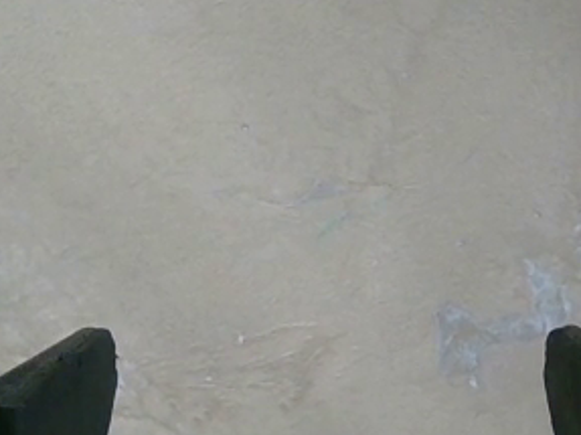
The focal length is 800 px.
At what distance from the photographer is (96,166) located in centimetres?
29.2

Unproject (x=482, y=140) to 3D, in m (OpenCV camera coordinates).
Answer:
(0.073, -0.029, 0.298)

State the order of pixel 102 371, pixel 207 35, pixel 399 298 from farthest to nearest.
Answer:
pixel 399 298 > pixel 207 35 > pixel 102 371

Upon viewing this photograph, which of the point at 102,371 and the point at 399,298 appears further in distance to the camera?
the point at 399,298

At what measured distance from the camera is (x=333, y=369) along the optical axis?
0.310 metres

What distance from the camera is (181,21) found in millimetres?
284

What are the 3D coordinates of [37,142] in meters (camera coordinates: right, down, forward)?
(-0.090, -0.026, 0.289)

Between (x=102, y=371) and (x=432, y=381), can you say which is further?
(x=432, y=381)

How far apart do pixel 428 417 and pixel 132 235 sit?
0.137m

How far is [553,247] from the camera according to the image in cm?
30.7

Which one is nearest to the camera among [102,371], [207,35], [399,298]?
[102,371]

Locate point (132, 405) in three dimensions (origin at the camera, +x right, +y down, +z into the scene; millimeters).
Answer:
(-61, 73, 308)

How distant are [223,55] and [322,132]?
45 mm

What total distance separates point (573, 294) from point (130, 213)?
0.175 meters

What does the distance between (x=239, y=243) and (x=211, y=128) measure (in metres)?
0.044

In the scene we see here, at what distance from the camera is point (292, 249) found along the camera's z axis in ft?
0.988

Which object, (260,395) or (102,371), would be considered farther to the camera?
(260,395)

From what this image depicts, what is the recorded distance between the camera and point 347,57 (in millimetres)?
290

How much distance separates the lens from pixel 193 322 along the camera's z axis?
0.304m

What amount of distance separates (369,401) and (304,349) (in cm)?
3.5

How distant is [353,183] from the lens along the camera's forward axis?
298 mm

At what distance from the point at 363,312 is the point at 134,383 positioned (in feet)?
0.302

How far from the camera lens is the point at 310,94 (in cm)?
29.1
